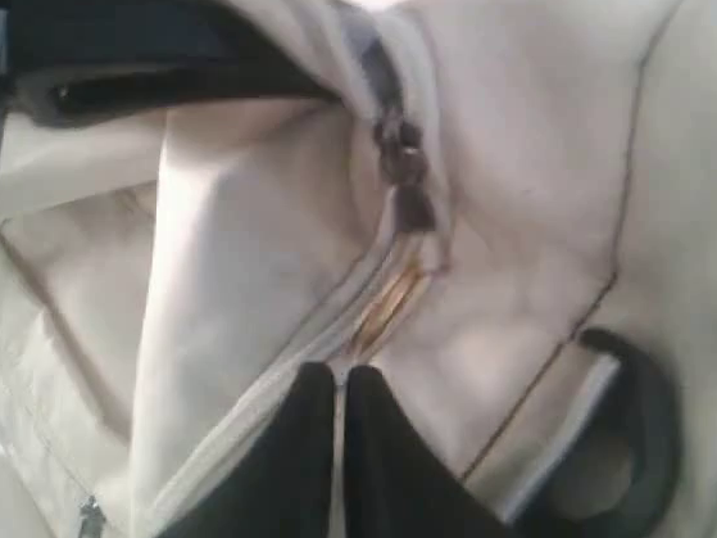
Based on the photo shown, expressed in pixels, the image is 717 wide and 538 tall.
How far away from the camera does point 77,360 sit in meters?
0.298

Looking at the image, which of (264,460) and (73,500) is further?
(73,500)

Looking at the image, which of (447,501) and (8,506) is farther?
(8,506)

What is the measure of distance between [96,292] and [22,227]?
7.2 centimetres

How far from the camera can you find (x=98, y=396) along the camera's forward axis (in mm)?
285

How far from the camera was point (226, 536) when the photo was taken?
0.215 ft

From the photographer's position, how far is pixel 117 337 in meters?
0.292

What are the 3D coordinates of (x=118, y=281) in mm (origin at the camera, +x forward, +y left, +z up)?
(300, 115, -6)

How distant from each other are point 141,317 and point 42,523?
0.161m

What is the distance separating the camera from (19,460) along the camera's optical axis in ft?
1.101

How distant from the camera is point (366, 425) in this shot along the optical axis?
0.094 metres

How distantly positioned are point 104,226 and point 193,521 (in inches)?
10.64

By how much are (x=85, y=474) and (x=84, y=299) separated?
0.081 metres

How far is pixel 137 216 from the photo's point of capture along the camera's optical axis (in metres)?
0.305

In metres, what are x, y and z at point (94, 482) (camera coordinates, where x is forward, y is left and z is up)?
(0.279, 0.115, -0.093)

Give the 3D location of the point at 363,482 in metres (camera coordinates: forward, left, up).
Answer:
(0.083, -0.001, -0.028)

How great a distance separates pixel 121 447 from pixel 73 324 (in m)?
0.072

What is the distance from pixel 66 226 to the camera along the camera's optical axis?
0.324 meters

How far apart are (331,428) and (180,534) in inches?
1.33

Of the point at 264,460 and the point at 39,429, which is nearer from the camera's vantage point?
the point at 264,460

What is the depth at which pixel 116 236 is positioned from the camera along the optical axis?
12.10 inches
